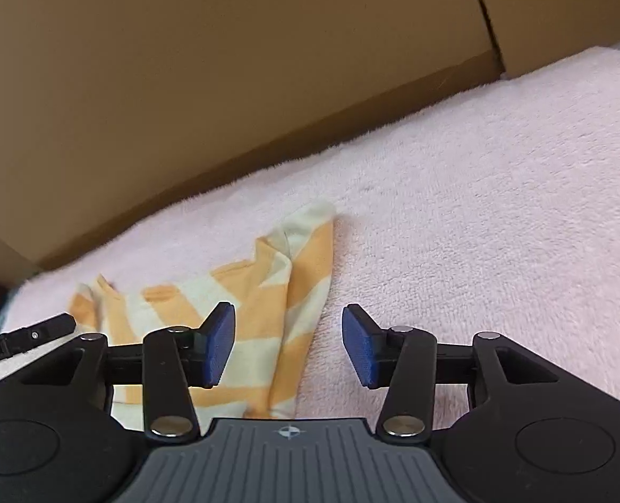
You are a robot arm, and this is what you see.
[request] Tell me the distance between point <324, 403> and point <395, 313>. In cm, please. Digits only.
[reply] 4.6
[request] Which is nearer to us in this shot, point <395, 313> or point <18, 106>?
[reply] point <395, 313>
[request] How far is point <485, 42> from where the picture was taken (cm)? Digits only.
[reply] 23.1
